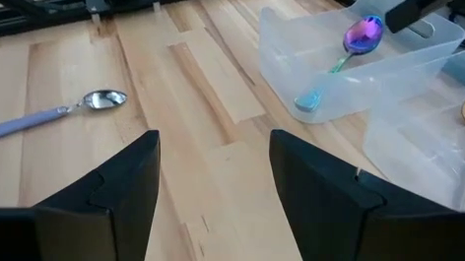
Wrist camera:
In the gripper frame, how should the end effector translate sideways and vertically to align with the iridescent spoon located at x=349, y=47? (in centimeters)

19.8 centimeters to the right, 4.3 centimeters down

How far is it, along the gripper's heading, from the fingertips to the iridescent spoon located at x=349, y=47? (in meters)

Roughly 0.315 meters

